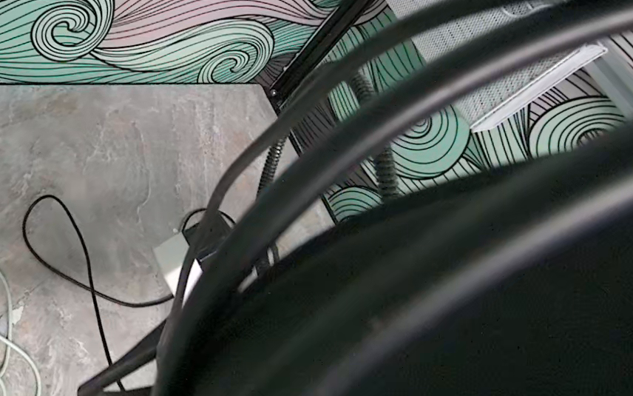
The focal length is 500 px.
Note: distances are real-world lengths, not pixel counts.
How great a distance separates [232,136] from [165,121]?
129 millimetres

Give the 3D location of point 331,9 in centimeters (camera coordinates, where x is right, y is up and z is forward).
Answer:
(2.1, 31.5, 92.1)

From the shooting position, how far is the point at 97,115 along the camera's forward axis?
2.252 feet

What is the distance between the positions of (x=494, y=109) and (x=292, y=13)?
354 millimetres

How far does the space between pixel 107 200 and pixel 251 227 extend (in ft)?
2.030

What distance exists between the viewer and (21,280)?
0.508 metres

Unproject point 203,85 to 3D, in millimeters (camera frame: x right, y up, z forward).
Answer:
(-202, 189, 873)

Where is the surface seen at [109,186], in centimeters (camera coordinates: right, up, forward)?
(-28.4, 1.2, 64.5)

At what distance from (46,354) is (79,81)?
408 mm

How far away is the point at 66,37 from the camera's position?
63.3 cm

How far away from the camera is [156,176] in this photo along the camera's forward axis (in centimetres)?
70.7

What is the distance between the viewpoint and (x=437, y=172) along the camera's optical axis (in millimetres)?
880

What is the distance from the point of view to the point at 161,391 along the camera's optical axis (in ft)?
0.268

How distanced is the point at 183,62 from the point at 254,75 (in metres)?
0.184

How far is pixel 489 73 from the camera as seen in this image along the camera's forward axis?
0.074 meters

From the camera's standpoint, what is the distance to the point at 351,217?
8.1 cm

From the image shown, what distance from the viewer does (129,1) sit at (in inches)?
25.61
